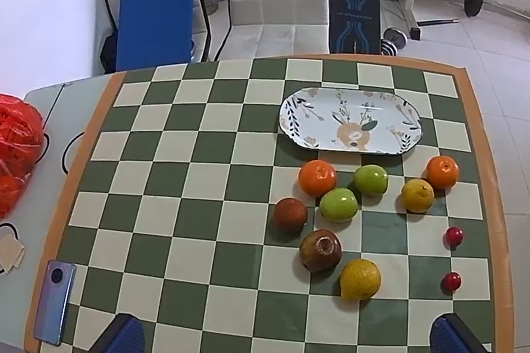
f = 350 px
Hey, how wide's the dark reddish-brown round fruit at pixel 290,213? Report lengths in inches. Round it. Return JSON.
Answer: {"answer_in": 2}
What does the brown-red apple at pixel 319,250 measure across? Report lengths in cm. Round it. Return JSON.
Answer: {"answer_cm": 6}
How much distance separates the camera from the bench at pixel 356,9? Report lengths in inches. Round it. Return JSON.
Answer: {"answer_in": 67}
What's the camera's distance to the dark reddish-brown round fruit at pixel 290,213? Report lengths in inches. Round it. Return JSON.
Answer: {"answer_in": 21}
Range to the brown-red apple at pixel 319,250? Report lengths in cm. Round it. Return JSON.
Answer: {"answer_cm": 50}
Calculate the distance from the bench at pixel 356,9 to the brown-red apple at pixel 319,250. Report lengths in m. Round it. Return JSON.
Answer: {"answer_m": 1.73}
